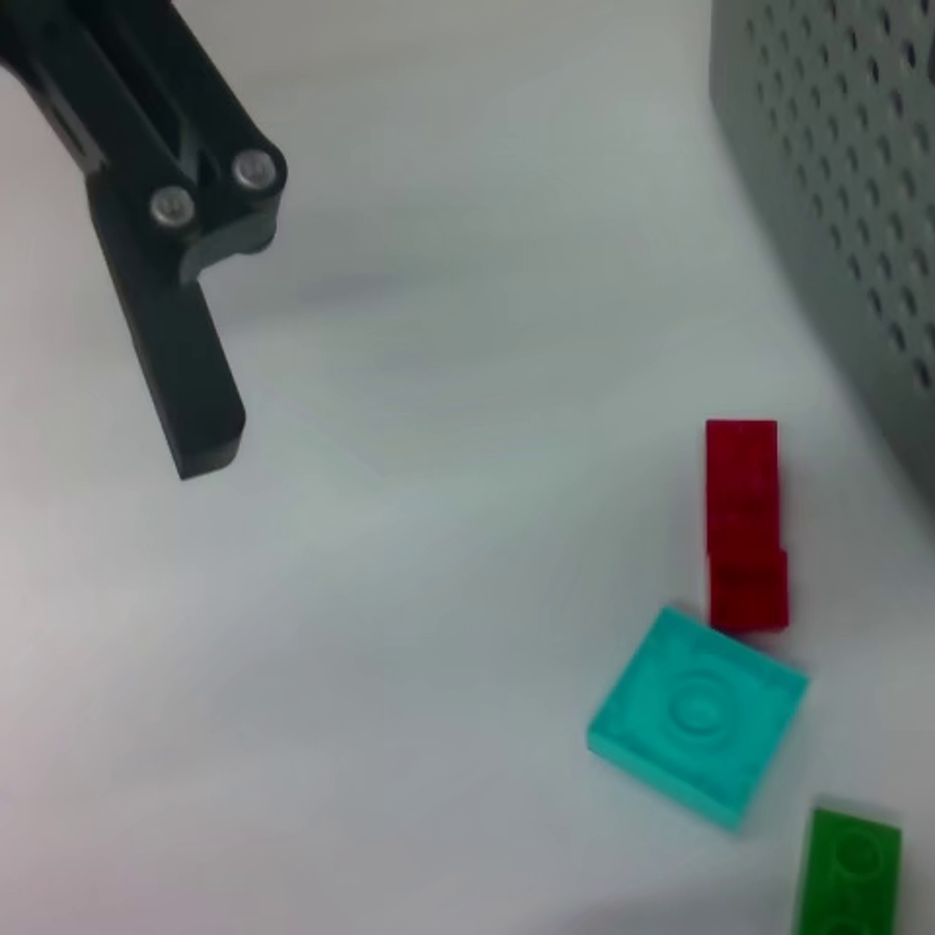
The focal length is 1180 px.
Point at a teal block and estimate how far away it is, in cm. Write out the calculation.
Location: (696, 715)
Endpoints: (620, 678), (771, 754)
Size in pixels = √((771 − 620)² + (754 − 678)²) = 169 px
Physical size ≈ 3.1 cm
Depth = focal length × physical size ÷ size in pixels = 1180 × 3.1 ÷ 169 = 21.6 cm
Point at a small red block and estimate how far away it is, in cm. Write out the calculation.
Location: (748, 579)
Endpoints: (748, 552), (748, 630)
Size in pixels = 630 − 552 = 78 px
Physical size ≈ 1.7 cm
Depth = focal length × physical size ÷ size in pixels = 1180 × 1.7 ÷ 78 = 25.7 cm
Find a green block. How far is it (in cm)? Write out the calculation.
Location: (852, 852)
Endpoints: (805, 871), (896, 881)
Size in pixels = √((896 − 805)² + (881 − 871)²) = 92 px
Physical size ≈ 1.5 cm
Depth = focal length × physical size ÷ size in pixels = 1180 × 1.5 ÷ 92 = 19.2 cm
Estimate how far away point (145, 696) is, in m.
0.24
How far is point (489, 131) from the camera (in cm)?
34.1
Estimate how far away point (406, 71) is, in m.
0.36
